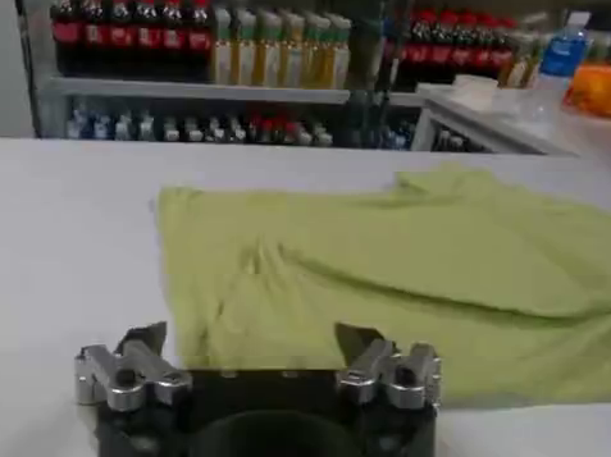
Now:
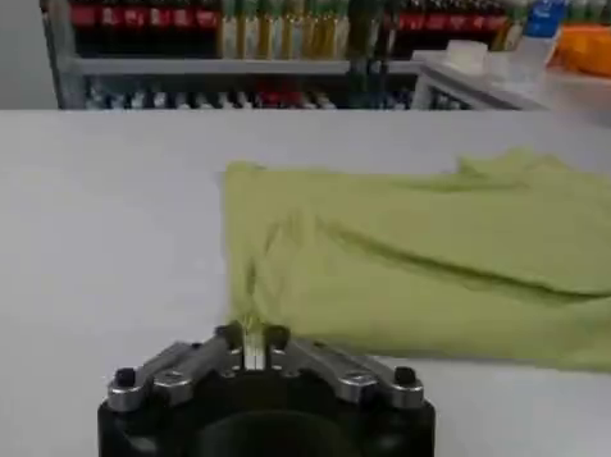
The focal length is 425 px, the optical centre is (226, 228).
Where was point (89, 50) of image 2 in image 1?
[72, 69]
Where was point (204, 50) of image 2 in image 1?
[195, 74]
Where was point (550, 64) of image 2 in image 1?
[563, 104]
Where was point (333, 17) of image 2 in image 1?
[333, 45]
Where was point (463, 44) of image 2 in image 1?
[471, 79]
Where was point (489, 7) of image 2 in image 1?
[495, 42]
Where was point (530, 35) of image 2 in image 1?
[548, 73]
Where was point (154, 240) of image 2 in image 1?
[98, 336]
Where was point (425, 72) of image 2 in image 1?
[429, 106]
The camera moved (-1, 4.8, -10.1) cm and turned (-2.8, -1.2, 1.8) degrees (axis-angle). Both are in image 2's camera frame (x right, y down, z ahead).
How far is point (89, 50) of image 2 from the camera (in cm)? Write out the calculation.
Match in image 1: (72, 69)
Lens distortion: small
With the camera's turn undone = (72, 69) rotated by (2.8, 1.2, -1.8) degrees = (74, 51)
Shift in x = 74 - 89 = -15 px
Pixels from centre = 74 - 226 = -152 px
Depth = (focal length * move right - pixels from centre * move ahead) / shift = (425 * (-1) - (-152) * (-10.1)) / (-15) = (-425 - 1535.2) / (-15) = -1960.2 / (-15) = 130.7 cm
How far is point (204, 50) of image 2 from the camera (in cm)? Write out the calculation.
Match in image 1: (195, 74)
Lens distortion: small
With the camera's turn undone = (195, 74) rotated by (2.8, 1.2, -1.8) degrees = (198, 51)
Shift in x = 198 - 204 = -6 px, too small to triangulate
Depth by eye ~ 133.2 cm
